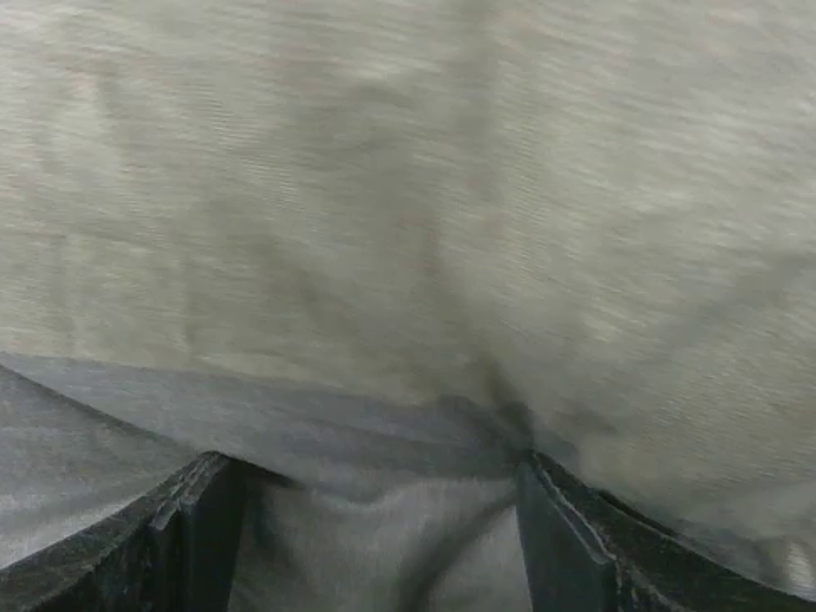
The Euclidean distance from the gripper fingertips to the cloth at (394,191) is 2 inches.
